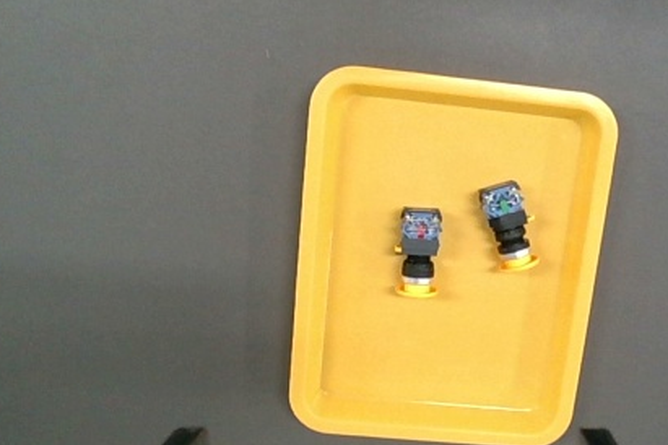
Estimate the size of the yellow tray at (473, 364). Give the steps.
Physical size ~ 33.2 cm
Edges: (429, 438), (468, 80)
Apparent size = sqrt((468 - 429)**2 + (438 - 80)**2) = 360 px
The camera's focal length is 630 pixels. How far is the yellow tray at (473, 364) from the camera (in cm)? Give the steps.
Depth = focal length * physical size / apparent size = 630 * 33.2 / 360 = 58.1 cm
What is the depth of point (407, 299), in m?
0.593
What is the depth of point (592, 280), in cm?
57.2
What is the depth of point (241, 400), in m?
0.606
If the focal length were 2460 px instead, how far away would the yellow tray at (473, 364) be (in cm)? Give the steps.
Depth = focal length * physical size / apparent size = 2460 * 33.2 / 360 = 226.9 cm
